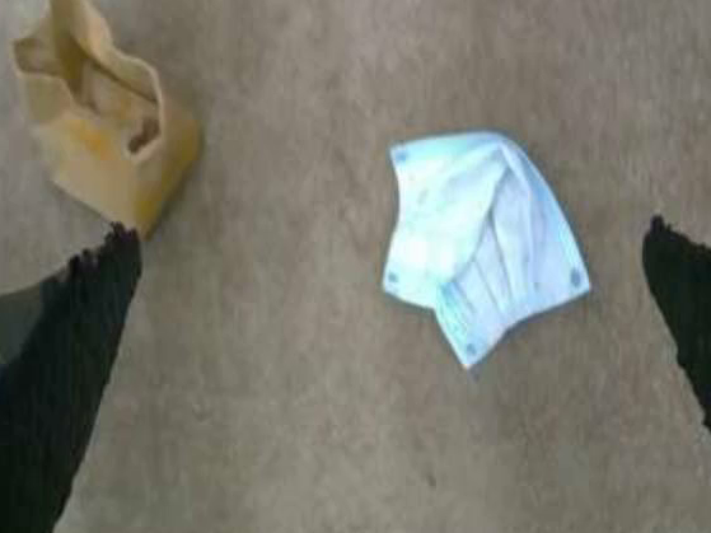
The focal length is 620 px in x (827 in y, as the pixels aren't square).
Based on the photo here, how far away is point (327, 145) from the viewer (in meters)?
0.472

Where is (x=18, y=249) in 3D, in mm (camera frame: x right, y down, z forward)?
(-304, -11, 554)

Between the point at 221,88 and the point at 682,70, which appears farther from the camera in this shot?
the point at 221,88

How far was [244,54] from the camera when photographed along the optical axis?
0.509 meters

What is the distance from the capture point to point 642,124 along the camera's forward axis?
0.401 m

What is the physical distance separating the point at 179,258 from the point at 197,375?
74mm

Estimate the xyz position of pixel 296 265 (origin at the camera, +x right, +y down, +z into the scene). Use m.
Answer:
(-0.043, -0.001, 0.463)

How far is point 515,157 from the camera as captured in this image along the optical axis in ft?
1.326

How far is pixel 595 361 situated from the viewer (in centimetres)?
38.6

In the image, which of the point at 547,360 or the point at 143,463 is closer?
the point at 547,360

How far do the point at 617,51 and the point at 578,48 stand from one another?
0.082 feet

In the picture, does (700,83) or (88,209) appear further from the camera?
(88,209)

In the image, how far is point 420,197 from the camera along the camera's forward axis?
42.9 centimetres

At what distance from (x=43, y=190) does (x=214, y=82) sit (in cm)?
18.1

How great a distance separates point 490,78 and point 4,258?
1.448 ft

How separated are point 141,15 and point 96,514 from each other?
1.059ft

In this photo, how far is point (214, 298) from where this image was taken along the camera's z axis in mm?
479

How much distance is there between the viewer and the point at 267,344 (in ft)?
1.504

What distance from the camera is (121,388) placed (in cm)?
49.2

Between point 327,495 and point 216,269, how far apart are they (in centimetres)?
15.7

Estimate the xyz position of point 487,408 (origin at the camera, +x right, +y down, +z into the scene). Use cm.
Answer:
(8.5, 6.8, 40.1)
